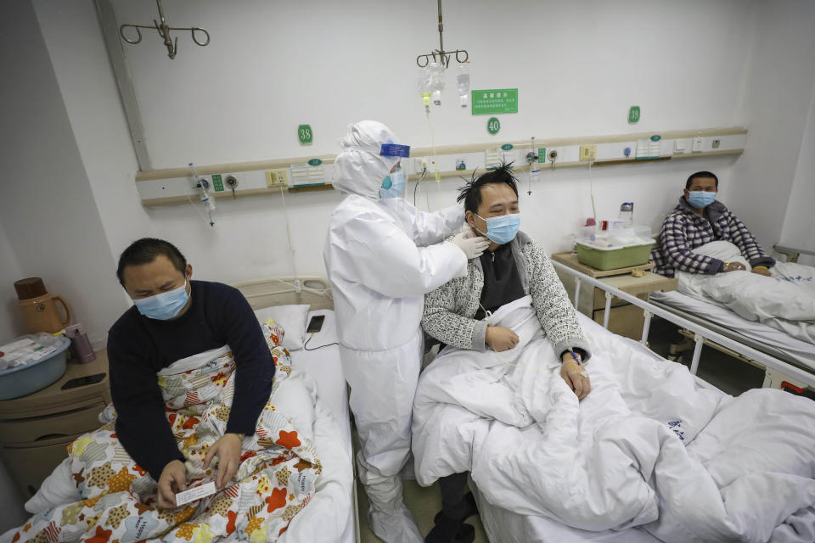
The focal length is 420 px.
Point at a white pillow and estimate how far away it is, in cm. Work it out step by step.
Position in the image: (287, 322)
Opposite edges: (264, 307), (305, 337)
Span in pixels = √((305 - 264)² + (337 - 307)²) = 51 px
Real span ≈ 22.3 cm
Distance from the camera = focal length · real span / span in pixels = 420 · 22.3 / 51 = 183.6 cm
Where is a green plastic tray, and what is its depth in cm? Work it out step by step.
Position in the image: (614, 255)
Opposite edges: (577, 257), (649, 254)
Span in pixels = √((649 - 577)² + (257 - 254)²) = 72 px
Real span ≈ 34.1 cm
Distance from the camera = focal length · real span / span in pixels = 420 · 34.1 / 72 = 198.9 cm
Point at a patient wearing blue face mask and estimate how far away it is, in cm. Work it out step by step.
Position in the image: (171, 339)
Opposite edges: (169, 243), (174, 505)
Span in pixels = √((174 - 169)² + (505 - 243)²) = 262 px
Real span ≈ 70.2 cm
Distance from the camera = focal length · real span / span in pixels = 420 · 70.2 / 262 = 112.5 cm
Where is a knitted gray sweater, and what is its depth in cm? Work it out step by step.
Position in the image: (468, 296)
Opposite edges: (425, 308), (568, 298)
Span in pixels = √((568 - 425)² + (308 - 298)²) = 143 px
Real span ≈ 49.0 cm
Distance from the camera = focal length · real span / span in pixels = 420 · 49.0 / 143 = 143.9 cm
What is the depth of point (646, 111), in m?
2.220
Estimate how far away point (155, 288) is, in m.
1.068
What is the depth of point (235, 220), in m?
1.963
